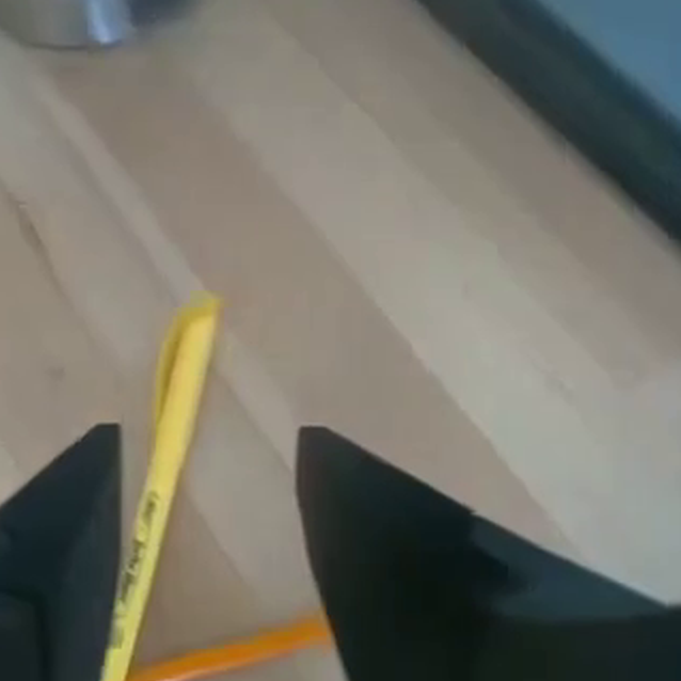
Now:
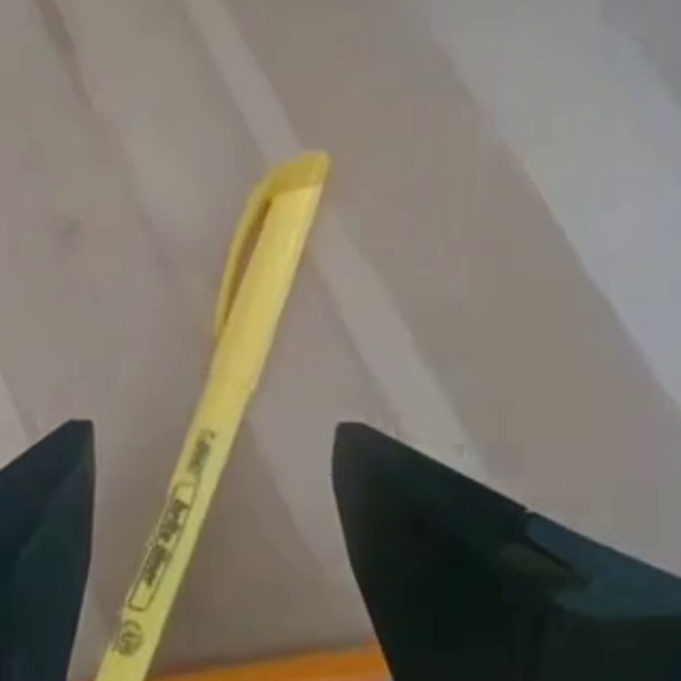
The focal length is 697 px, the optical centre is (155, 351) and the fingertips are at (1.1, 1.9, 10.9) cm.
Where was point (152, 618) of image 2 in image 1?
[130, 622]
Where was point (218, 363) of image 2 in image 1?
[158, 447]
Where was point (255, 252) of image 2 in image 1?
[175, 369]
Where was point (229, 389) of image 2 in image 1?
[166, 464]
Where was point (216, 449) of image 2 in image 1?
[160, 504]
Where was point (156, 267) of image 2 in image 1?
[111, 388]
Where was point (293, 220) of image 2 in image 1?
[200, 343]
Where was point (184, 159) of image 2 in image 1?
[123, 311]
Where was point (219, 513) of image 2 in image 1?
[168, 547]
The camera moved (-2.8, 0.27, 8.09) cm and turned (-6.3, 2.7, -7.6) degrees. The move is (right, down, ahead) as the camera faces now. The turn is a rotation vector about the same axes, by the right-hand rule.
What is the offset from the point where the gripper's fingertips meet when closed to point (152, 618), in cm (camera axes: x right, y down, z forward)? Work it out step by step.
In image 1: (130, 622)
Lens distortion: small
Corrected for the turn = (130, 622) rotated by (6.3, -2.7, 7.6) degrees = (69, 531)
Shift in y = 531 - 618 = -87 px
Pixels from centre = 531 - 351 = 180 px
Depth = (focal length * move down - pixels from centre * move ahead) / shift = (697 * 0.27 - 180 * 8.09) / (-87) = (188.19 - 1456.2) / (-87) = -1268.01 / (-87) = 14.6 cm
Right of the camera = (x - centre x) * depth / focal length = (152 - 155) * 14.6 / 697 = -0.1 cm
Down from the camera = (y - centre y) * depth / focal length = (618 - 351) * 14.6 / 697 = 5.6 cm
Offset = (right, down, depth) - fingertips = (-0.1, 5.6, 14.6) - (1.1, 1.9, 10.9) = (-1.2, 3.7, 3.7) cm
If I closed now, would that point be between the fingertips? no
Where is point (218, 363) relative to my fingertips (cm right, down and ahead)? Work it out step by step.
In image 1: (158, 447)
Lens distortion: small
Corrected for the turn = (158, 447) rotated by (6.3, -2.7, 7.6) degrees = (118, 367)
Shift in x = 118 - 218 = -100 px
Pixels from centre = 118 - 155 = -37 px
Depth = (focal length * move right - pixels from centre * move ahead) / shift = (697 * (-2.8) - (-37) * 8.09) / (-100) = (-1951.6 - (-299.33)) / (-100) = -1652.27 / (-100) = 16.5 cm
Right of the camera = (x - centre x) * depth / focal length = (218 - 155) * 16.5 / 697 = 1.5 cm
Down from the camera = (y - centre y) * depth / focal length = (363 - 351) * 16.5 / 697 = 0.3 cm
Offset = (right, down, depth) - fingertips = (1.5, 0.3, 16.5) - (1.1, 1.9, 10.9) = (0.4, -1.6, 5.6) cm
If I closed now, would that point be between the fingertips? no
